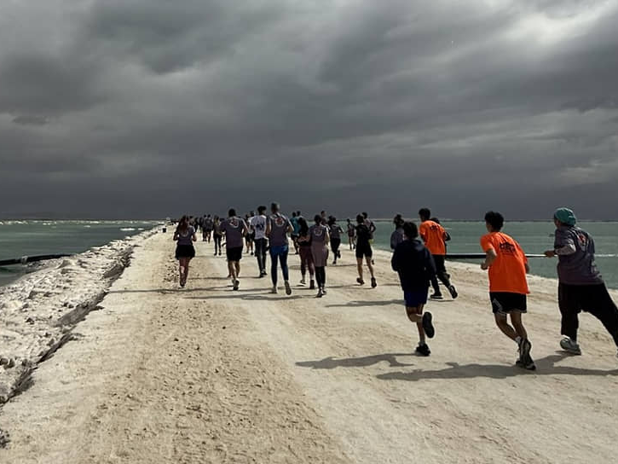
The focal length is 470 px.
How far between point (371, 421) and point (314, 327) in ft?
13.5

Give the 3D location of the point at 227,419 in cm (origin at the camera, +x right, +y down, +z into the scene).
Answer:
(-81, 185, 466)

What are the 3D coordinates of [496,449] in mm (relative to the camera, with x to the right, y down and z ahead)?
(1595, 1848, 4053)

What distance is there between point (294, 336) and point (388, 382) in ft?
8.42

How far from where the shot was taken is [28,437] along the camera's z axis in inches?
170

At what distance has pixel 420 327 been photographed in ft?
22.4

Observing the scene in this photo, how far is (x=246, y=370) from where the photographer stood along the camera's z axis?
6149 mm

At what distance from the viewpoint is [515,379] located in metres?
5.78

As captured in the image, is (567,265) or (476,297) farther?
(476,297)

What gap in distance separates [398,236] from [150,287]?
24.1 feet

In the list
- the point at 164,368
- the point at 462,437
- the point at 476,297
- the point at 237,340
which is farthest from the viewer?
the point at 476,297

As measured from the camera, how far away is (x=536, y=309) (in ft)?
35.9

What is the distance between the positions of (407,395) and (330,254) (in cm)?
2321

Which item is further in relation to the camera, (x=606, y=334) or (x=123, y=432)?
(x=606, y=334)

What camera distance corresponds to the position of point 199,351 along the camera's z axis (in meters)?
7.02

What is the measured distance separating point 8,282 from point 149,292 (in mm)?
15390

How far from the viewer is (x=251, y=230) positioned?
1560cm

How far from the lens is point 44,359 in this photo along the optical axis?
7152mm

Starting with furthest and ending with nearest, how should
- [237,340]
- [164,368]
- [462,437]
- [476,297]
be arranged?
[476,297] > [237,340] > [164,368] > [462,437]

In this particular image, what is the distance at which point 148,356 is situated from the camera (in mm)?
6785

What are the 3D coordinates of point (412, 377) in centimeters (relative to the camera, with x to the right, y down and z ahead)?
(127, 180, 587)

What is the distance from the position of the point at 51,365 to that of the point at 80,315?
188 inches

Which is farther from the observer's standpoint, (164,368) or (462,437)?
(164,368)
